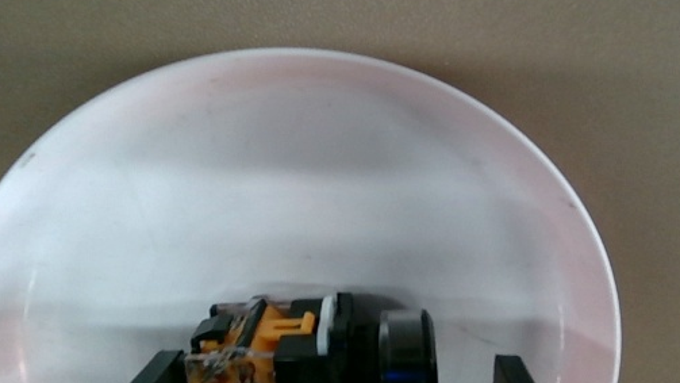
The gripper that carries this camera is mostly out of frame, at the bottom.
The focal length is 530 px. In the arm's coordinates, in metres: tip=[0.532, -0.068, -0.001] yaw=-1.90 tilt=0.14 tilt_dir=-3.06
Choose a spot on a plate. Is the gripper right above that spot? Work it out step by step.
Plate: at (289, 173)
Where the gripper would land: (344, 367)
Gap right in the picture ≈ -0.014 m
Gap up in the picture ≈ 0.063 m
Picture right, in the arm's axes = (cos(yaw), sin(yaw)) = (cos(-1.90), sin(-1.90)) = (-0.323, -0.946)
Picture up, in the arm's axes = (-sin(yaw), cos(yaw)) = (0.946, -0.323)
Move = gap right × picture right + gap up × picture up = -0.014 × (-0.323, -0.946) + 0.063 × (0.946, -0.323) = (0.064, -0.007) m
Goal = tip + move = (0.532, -0.068) + (0.064, -0.007) = (0.596, -0.075) m
Length of the move = √(0.064² + (-0.007)²) = 0.064 m
Lined up (within 0.02 m)? 0.064 ≥ 0.02, so no
